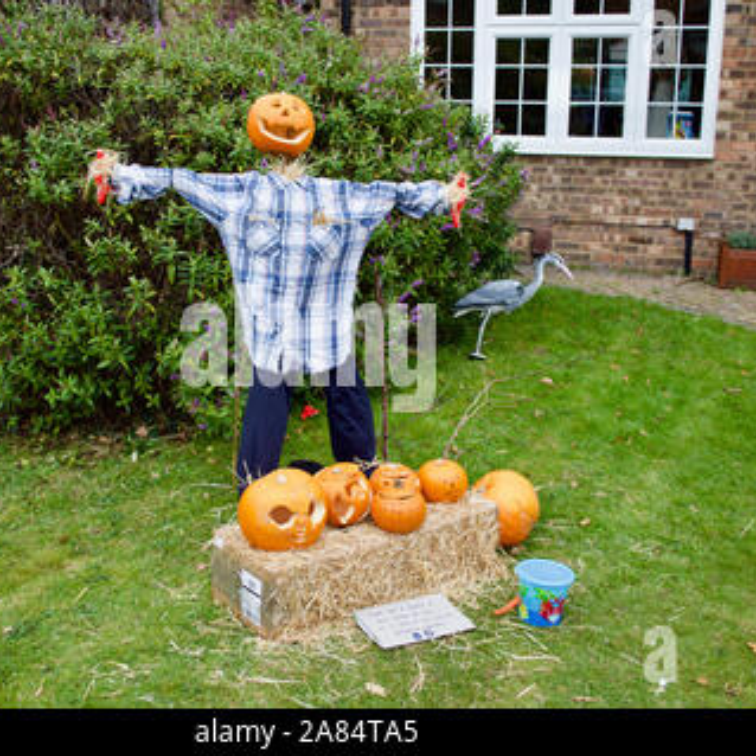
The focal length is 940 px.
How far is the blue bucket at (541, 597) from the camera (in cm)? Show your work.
Edge pixels: (544, 558), (544, 627)
Real span ≈ 28.6 cm
Span in pixels = 627 - 558 = 69 px
Distance = focal length × real span / span in pixels = 940 × 28.6 / 69 = 389.6 cm
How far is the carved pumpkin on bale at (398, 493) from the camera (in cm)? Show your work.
Edge pixels: (399, 463), (399, 534)
Real span ≈ 30.3 cm
Span in pixels = 534 - 463 = 71 px
Distance = focal length × real span / span in pixels = 940 × 30.3 / 71 = 401.2 cm
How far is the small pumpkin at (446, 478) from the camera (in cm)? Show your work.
Edge pixels: (419, 480), (468, 480)
Real span ≈ 22.6 cm
Span in pixels = 468 - 419 = 49 px
Distance = focal length × real span / span in pixels = 940 × 22.6 / 49 = 433.6 cm
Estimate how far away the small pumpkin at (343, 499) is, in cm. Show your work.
Edge pixels: (335, 463), (353, 525)
Real span ≈ 28.2 cm
Span in pixels = √((353 - 335)² + (525 - 463)²) = 65 px
Distance = focal length × real span / span in pixels = 940 × 28.2 / 65 = 407.8 cm
